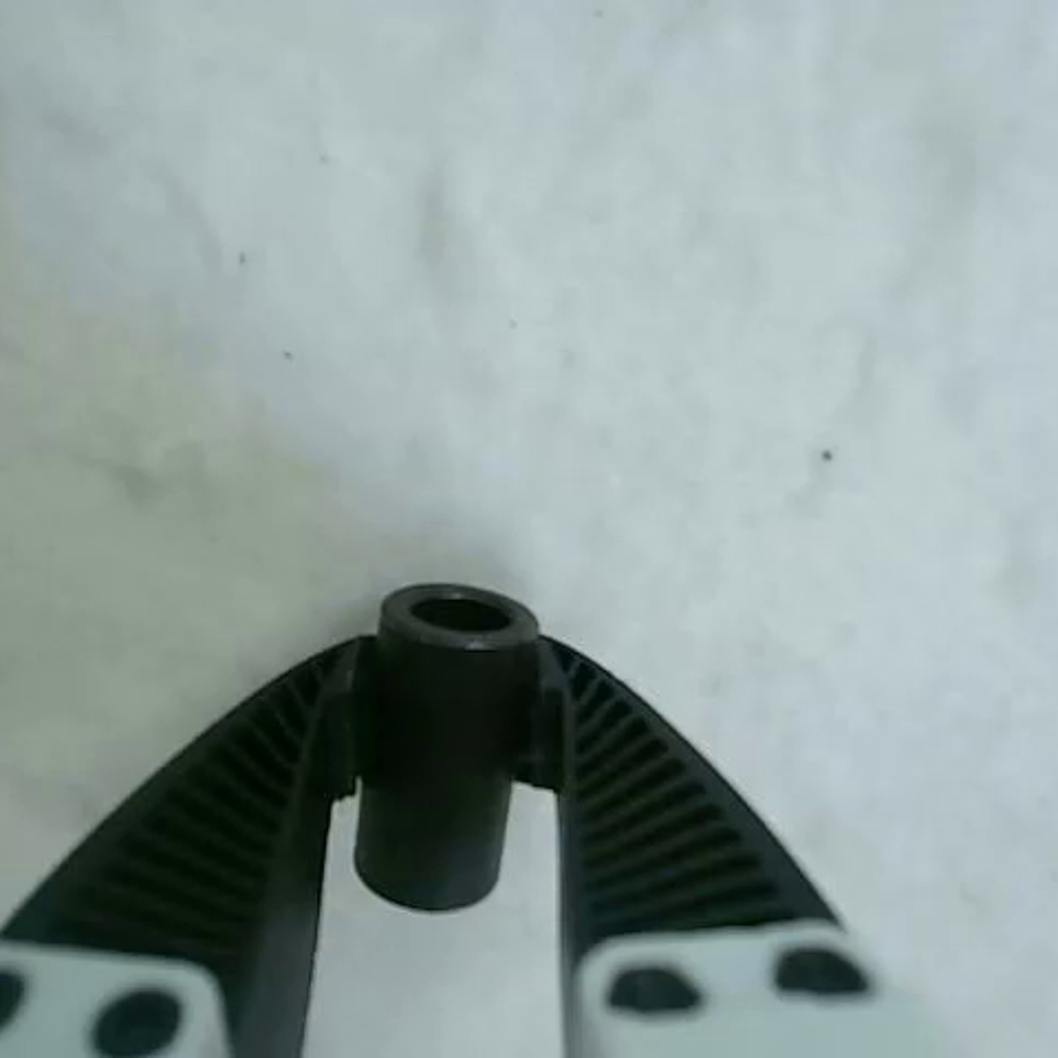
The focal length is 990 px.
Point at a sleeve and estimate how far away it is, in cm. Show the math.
Location: (444, 796)
Opposite edges: (448, 911), (481, 591)
Span in the image = √((481 − 448)² + (911 − 591)²) = 322 px
Physical span ≈ 3.9 cm
Depth = focal length × physical span ÷ span in the image = 990 × 3.9 ÷ 322 = 12.0 cm
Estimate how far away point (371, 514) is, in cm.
12.3
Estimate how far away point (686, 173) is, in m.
0.114
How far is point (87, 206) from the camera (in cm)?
11.3
